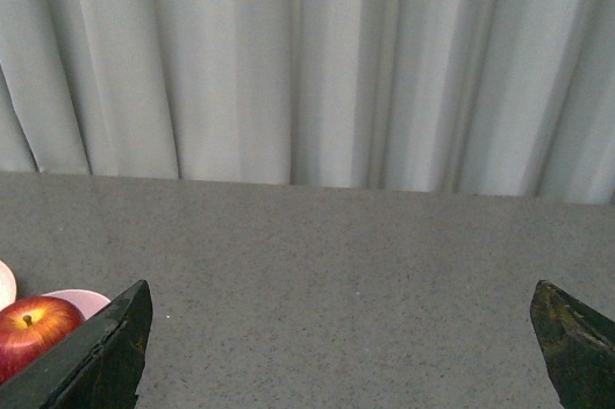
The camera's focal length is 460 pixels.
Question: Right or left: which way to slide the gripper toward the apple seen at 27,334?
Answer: Left.

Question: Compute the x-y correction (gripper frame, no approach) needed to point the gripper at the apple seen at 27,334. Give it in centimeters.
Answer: Left by 21.6 cm, then down by 20.6 cm.

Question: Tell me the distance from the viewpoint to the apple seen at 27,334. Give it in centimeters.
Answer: Roughly 35.5 cm.

